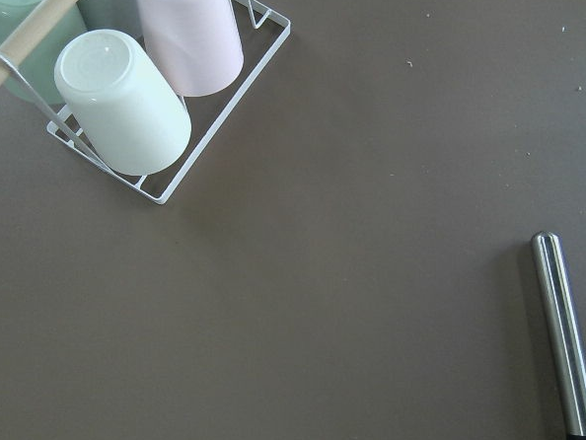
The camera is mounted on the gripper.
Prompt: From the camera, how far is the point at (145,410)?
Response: about 0.384 metres

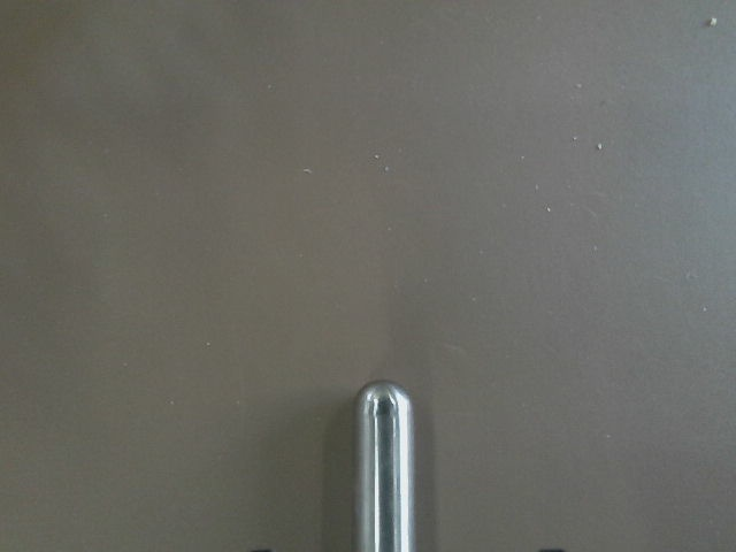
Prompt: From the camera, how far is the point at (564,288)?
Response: about 0.221 metres

